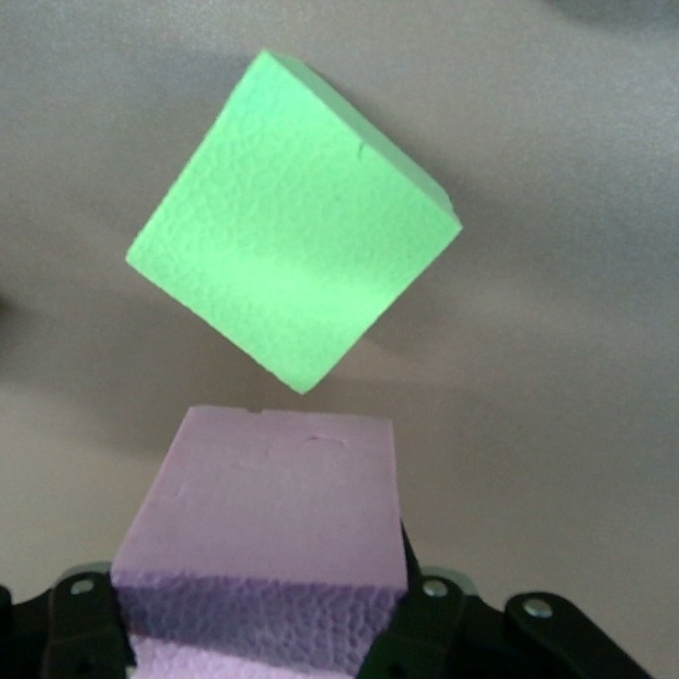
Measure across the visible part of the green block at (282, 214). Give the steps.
Physical size ~ 5.8 cm
Endpoints: (197, 150), (395, 301)
Apparent size = sqrt((395 - 197)**2 + (301 - 150)**2) = 249 px
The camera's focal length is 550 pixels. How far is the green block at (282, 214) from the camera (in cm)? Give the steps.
Depth = focal length * physical size / apparent size = 550 * 5.8 / 249 = 12.8 cm
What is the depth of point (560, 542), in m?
0.237
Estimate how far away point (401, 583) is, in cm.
10.7
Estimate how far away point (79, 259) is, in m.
0.203
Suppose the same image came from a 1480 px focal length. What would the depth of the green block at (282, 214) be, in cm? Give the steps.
Depth = focal length * physical size / apparent size = 1480 * 5.8 / 249 = 34.5 cm
